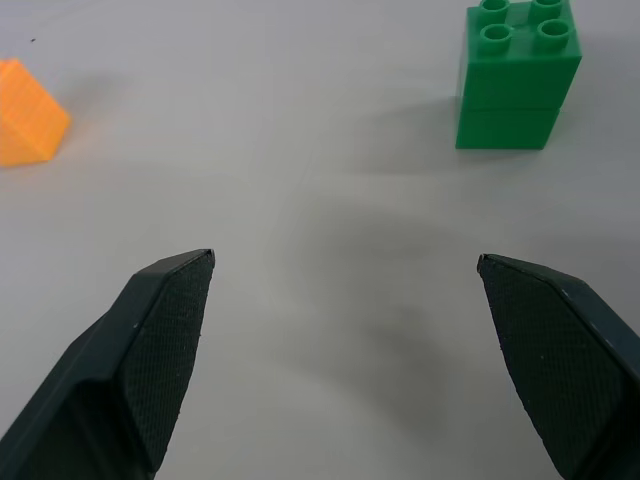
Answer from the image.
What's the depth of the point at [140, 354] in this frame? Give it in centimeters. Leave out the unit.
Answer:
6.1
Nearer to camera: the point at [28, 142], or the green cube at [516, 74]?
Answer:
green cube at [516, 74]
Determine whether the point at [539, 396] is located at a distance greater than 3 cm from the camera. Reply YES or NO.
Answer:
YES
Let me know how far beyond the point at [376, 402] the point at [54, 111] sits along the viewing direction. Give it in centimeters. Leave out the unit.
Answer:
10.3
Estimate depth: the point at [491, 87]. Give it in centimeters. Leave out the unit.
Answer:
13.3
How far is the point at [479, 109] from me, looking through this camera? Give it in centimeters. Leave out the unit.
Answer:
14.2
